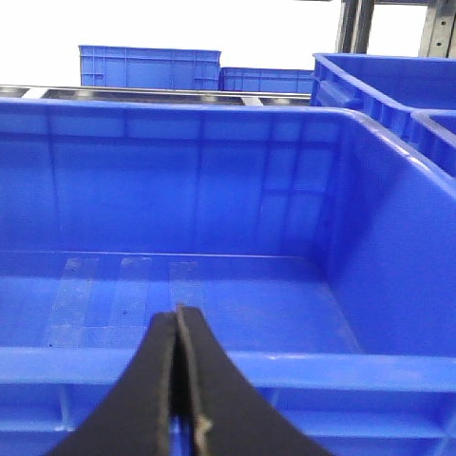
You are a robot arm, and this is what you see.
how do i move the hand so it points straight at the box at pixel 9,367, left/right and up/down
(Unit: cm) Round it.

Move 5 cm to the left and 2 cm down to align with the box at pixel 9,367.

